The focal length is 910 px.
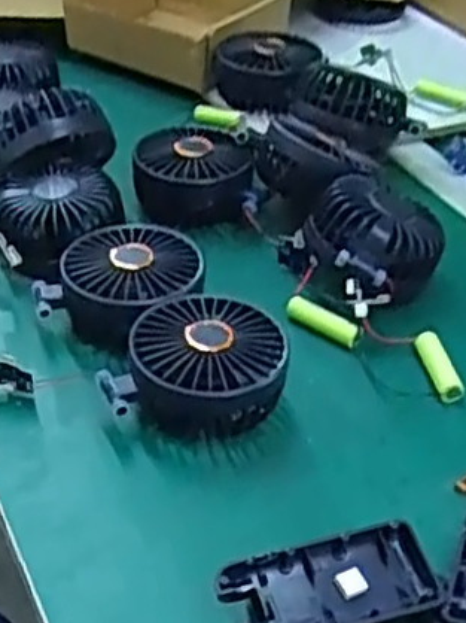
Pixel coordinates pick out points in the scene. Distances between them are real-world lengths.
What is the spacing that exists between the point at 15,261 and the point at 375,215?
0.232m

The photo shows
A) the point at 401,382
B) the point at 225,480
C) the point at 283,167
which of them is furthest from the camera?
the point at 283,167

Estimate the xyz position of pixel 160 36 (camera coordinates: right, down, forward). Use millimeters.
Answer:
(-70, -252, 898)

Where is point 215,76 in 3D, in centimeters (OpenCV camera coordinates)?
(-1.8, -20.2, 84.2)

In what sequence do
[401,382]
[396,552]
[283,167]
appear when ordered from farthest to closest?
1. [283,167]
2. [401,382]
3. [396,552]

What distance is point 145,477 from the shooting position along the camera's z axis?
0.479 metres

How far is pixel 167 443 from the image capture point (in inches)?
19.48

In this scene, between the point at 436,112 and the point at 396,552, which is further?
the point at 436,112

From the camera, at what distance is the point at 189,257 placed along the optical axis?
57.1cm

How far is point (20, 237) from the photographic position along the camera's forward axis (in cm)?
60.9

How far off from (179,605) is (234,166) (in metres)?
0.345

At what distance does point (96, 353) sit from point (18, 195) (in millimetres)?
135

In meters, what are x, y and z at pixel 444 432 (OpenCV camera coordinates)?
(0.117, 0.068, 0.513)

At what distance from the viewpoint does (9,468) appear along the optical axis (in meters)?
0.475

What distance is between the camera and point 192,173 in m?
0.664

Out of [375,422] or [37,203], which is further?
[37,203]

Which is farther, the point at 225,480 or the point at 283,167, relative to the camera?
the point at 283,167

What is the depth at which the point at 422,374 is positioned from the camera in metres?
0.547

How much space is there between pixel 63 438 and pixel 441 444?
0.208m

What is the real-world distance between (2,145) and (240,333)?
0.249m

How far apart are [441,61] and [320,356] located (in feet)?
1.631

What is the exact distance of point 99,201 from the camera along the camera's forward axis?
2.027ft

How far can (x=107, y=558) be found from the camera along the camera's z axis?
16.96 inches
